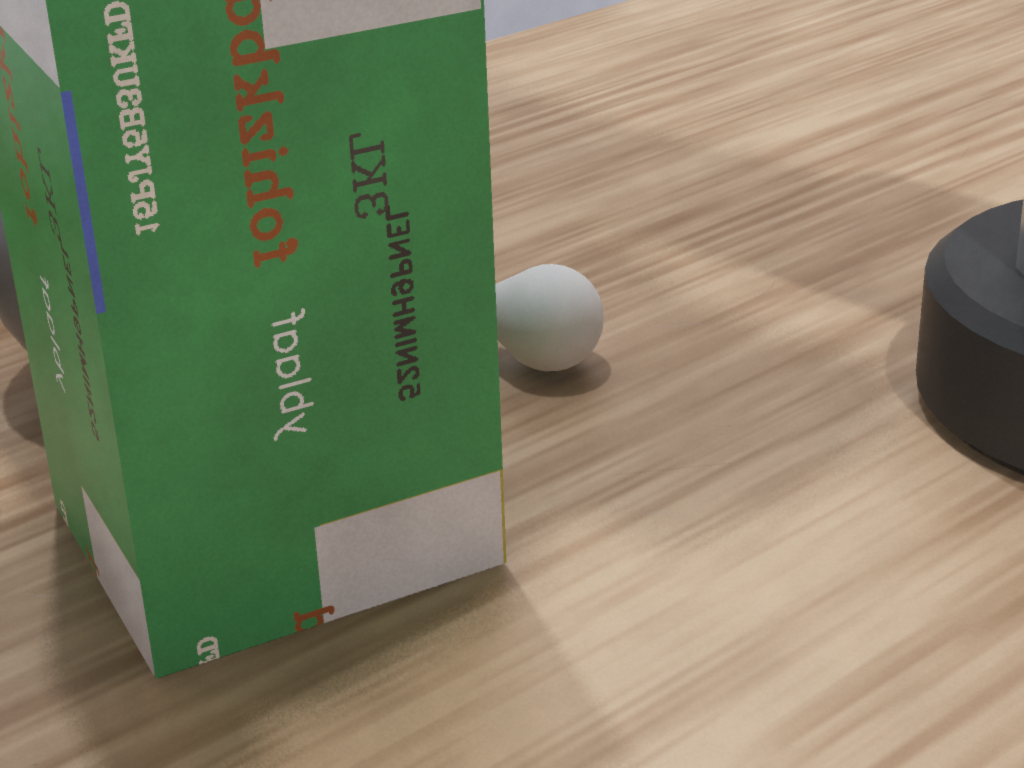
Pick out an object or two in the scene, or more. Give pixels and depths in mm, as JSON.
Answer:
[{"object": "bulb", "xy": [548, 317], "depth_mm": 421}]

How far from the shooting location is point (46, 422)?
372 mm

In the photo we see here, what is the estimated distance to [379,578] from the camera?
350 millimetres

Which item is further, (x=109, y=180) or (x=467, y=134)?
(x=467, y=134)

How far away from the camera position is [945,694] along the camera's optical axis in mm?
324

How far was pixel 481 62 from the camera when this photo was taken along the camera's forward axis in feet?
1.025

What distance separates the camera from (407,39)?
303mm

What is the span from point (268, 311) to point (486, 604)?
3.12 inches

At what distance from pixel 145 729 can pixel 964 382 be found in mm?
190

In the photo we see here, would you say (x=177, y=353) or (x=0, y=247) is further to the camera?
(x=0, y=247)

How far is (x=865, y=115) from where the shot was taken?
23.04 inches

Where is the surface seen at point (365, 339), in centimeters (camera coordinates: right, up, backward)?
(-2.7, 0.8, -32.5)

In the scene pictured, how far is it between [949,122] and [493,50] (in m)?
0.173

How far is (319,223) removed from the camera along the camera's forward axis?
1.018 feet

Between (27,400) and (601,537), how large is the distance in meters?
0.152

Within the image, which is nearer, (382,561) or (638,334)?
(382,561)

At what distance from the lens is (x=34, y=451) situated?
411 mm

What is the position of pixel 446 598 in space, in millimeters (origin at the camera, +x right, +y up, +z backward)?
(-13, -43, -356)
